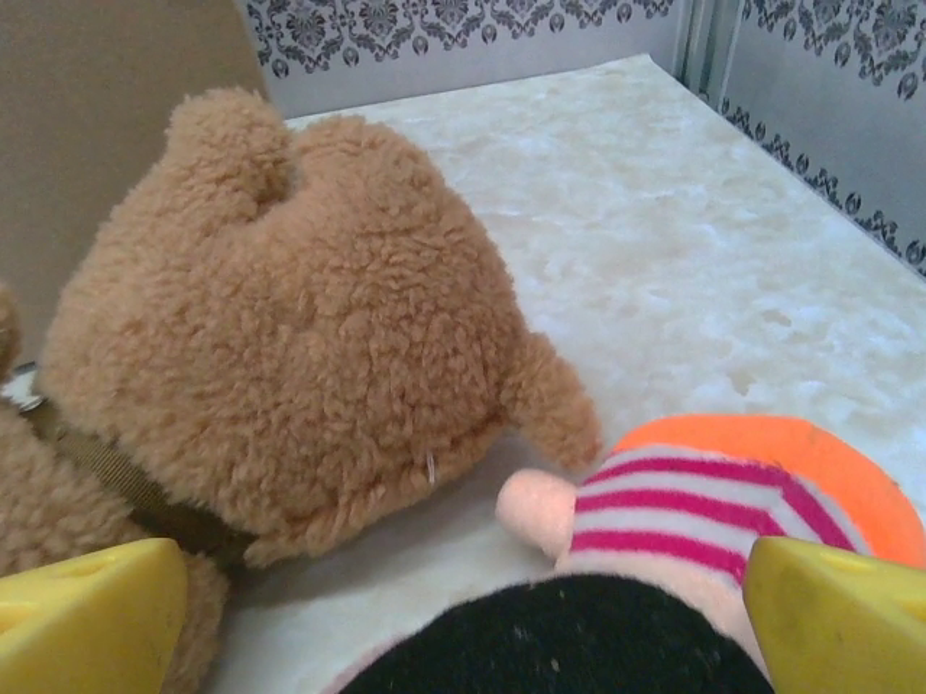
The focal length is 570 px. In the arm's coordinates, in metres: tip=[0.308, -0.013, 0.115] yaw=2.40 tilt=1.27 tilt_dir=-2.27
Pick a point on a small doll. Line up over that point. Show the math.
Small doll: at (680, 505)
Where the gripper would land: (481, 622)
Gap right in the picture ≈ 0.047 m
Gap up in the picture ≈ 0.030 m
Picture right, in the arm's axes = (cos(yaw), sin(yaw)) = (cos(2.40), sin(2.40)) = (-0.737, 0.675)
Picture up, in the arm's axes = (-sin(yaw), cos(yaw)) = (-0.675, -0.737)
Move = gap right * picture right + gap up * picture up = 0.047 * (-0.737, 0.675) + 0.030 * (-0.675, -0.737) = (-0.055, 0.010) m
Target = tip + move = (0.308, -0.013) + (-0.055, 0.010) = (0.253, -0.003) m
Distance to move = sqrt((-0.055)^2 + 0.010^2) = 0.056 m
Lined up before moving (within 0.02 m)? 0.056 >= 0.02, so no
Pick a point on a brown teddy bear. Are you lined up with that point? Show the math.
Brown teddy bear: at (290, 333)
Where the gripper would land: (481, 622)
Gap right in the picture ≈ -0.048 m
Gap up in the picture ≈ 0.071 m
Picture right, in the arm's axes = (cos(yaw), sin(yaw)) = (cos(2.40), sin(2.40)) = (-0.737, 0.675)
Picture up, in the arm's axes = (-sin(yaw), cos(yaw)) = (-0.675, -0.737)
Move = gap right * picture right + gap up * picture up = -0.048 * (-0.737, 0.675) + 0.071 * (-0.675, -0.737) = (-0.013, -0.085) m
Target = tip + move = (0.308, -0.013) + (-0.013, -0.085) = (0.295, -0.098) m
Distance to move = sqrt((-0.013)^2 + (-0.085)^2) = 0.086 m
Lined up (within 0.02 m)? 0.086 >= 0.02, so no
